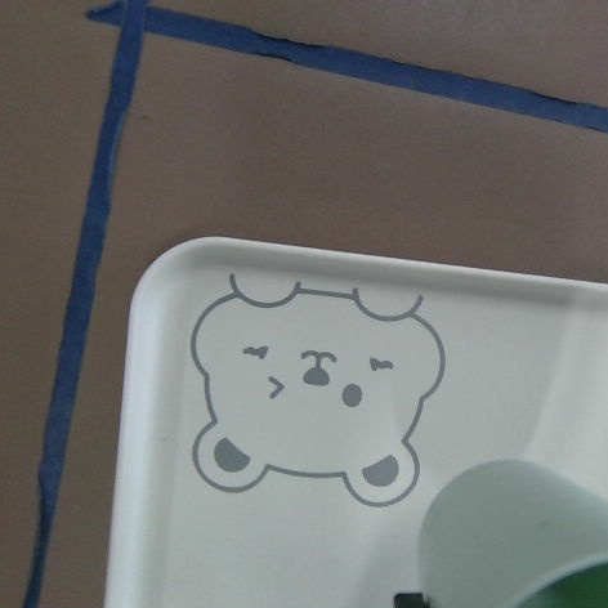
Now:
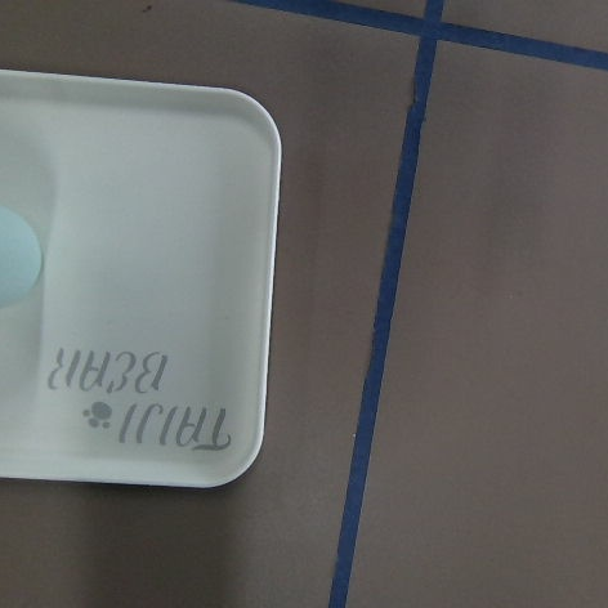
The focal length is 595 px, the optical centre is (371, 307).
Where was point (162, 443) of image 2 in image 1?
out of view
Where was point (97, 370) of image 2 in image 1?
out of view
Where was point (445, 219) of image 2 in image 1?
out of view
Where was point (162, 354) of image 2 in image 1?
out of view
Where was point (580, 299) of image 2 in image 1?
out of view
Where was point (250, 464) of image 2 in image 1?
out of view
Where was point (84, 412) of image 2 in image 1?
out of view
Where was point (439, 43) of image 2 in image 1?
out of view
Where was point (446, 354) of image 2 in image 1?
out of view
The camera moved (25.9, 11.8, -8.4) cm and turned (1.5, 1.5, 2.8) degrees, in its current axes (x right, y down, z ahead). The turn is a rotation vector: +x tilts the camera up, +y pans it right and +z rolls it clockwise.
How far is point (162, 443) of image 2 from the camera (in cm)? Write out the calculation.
Same point in image 1: out of view, so can't triangulate
Depth by eye ≈ 34.9 cm
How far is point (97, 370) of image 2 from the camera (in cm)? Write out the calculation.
Same point in image 1: out of view, so can't triangulate
Depth by eye ≈ 34.4 cm
